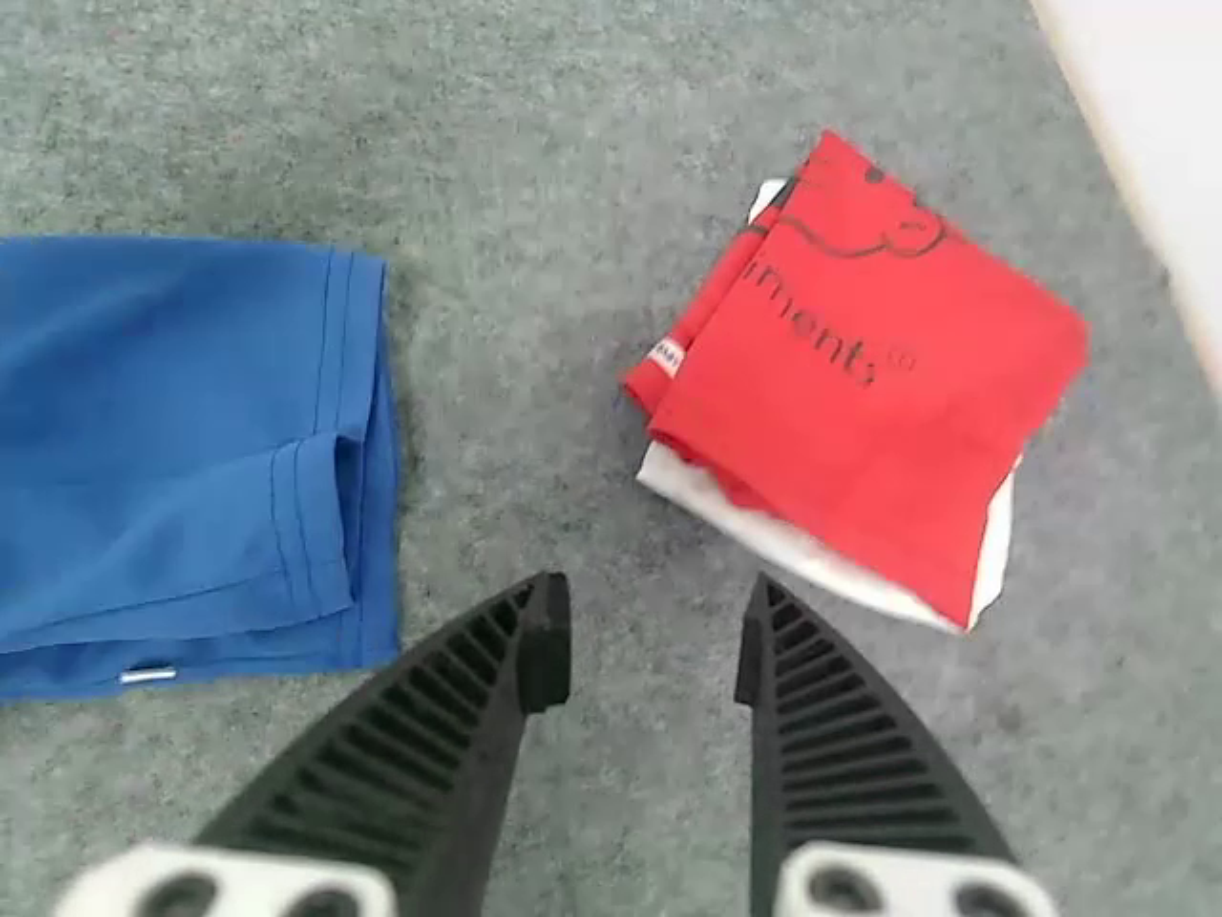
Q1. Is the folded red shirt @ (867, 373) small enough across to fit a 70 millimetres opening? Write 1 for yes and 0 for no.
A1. 0

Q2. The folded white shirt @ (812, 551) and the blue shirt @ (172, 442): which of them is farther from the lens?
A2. The folded white shirt.

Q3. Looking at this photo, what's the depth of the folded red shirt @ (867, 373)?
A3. Around 35.6 centimetres.

